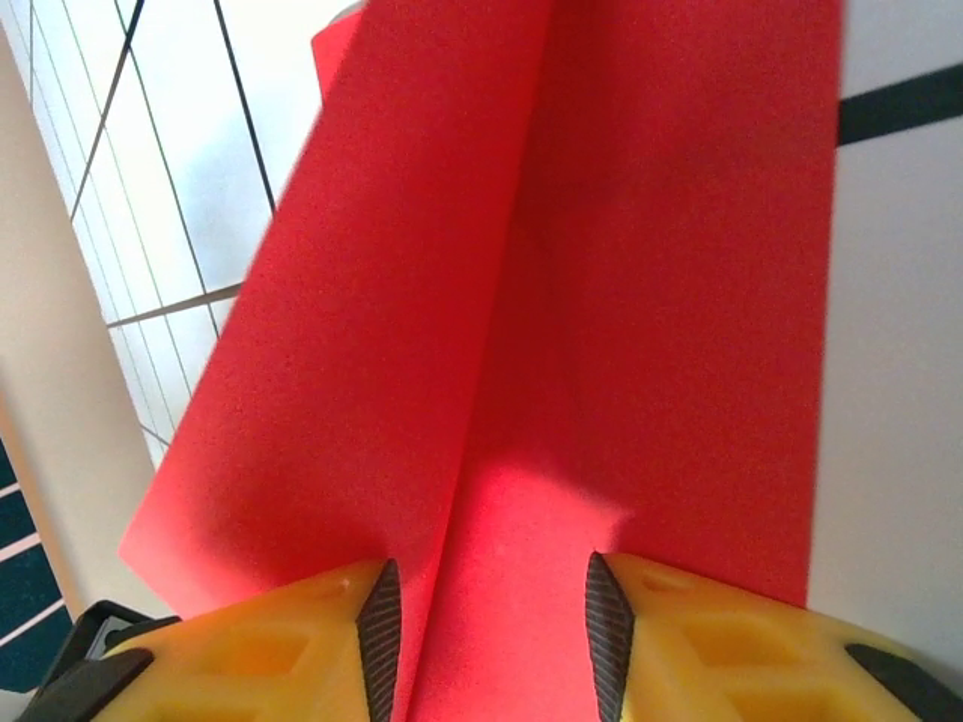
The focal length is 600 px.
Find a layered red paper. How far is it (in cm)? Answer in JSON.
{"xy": [519, 346], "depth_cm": 9.5}
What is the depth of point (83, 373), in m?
0.58
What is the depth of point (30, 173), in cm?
55.5
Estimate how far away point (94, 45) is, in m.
0.27
